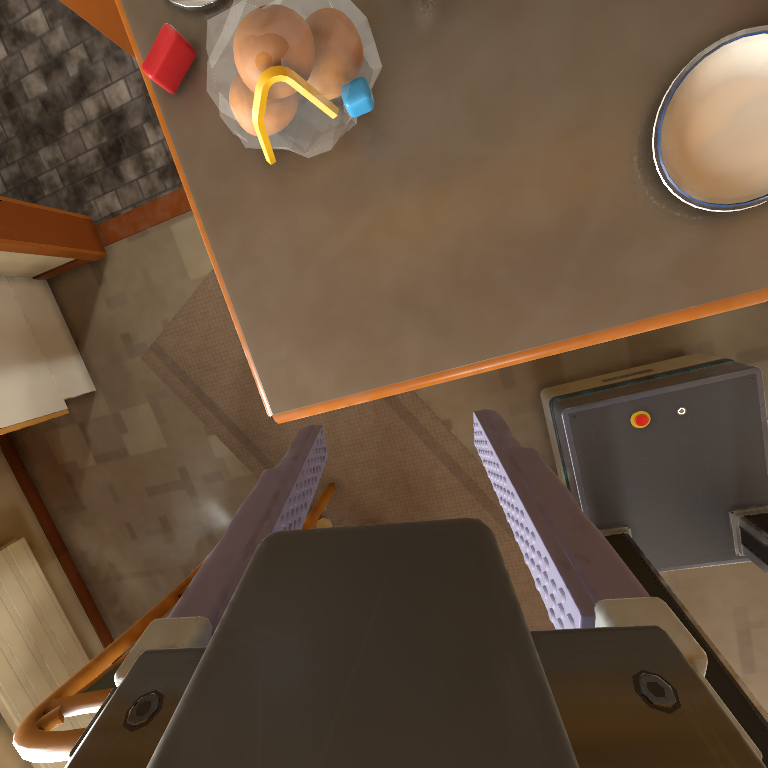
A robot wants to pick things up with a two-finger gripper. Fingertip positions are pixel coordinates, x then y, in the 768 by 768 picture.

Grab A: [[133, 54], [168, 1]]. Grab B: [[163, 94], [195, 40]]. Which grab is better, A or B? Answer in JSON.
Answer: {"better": "B", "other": "misses"}

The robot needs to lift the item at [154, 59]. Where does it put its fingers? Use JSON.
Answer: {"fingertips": [[157, 98], [197, 31]]}

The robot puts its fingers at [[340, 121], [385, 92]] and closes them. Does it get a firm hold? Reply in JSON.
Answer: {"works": true}

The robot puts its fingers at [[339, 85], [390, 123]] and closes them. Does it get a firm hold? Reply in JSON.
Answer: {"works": true}

